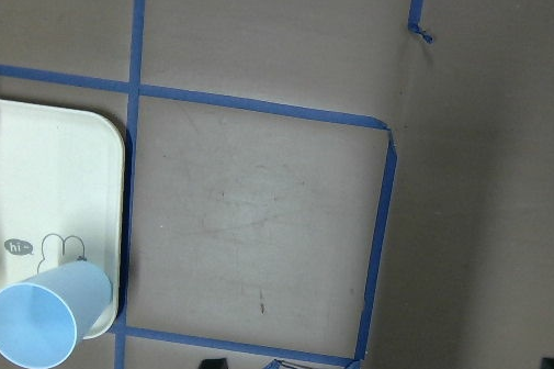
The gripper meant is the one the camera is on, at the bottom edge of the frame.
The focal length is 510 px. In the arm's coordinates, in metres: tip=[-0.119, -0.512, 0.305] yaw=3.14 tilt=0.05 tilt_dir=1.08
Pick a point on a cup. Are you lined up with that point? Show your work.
Cup: pixel (45, 312)
Going straight down, the gripper lands at: (373, 193)
Error right in the image ~ -0.309 m
Error up in the image ~ -0.103 m
Image right, in the arm's axes = (cos(yaw), sin(yaw)) = (cos(3.14), sin(3.14)) = (-1.000, 0.002)
Image up, in the arm's axes = (-sin(yaw), cos(yaw)) = (-0.002, -1.000)
Move = error right * image right + error up * image up = -0.309 * (-1.000, 0.002) + (-0.103) * (-0.002, -1.000) = (0.309, 0.102) m
New position = tip + move = (-0.119, -0.512) + (0.309, 0.102) = (0.190, -0.410) m
Distance to move = sqrt(0.309**2 + 0.102**2) = 0.325 m
Lined up (within 0.02 m)? 0.325 >= 0.02, so no
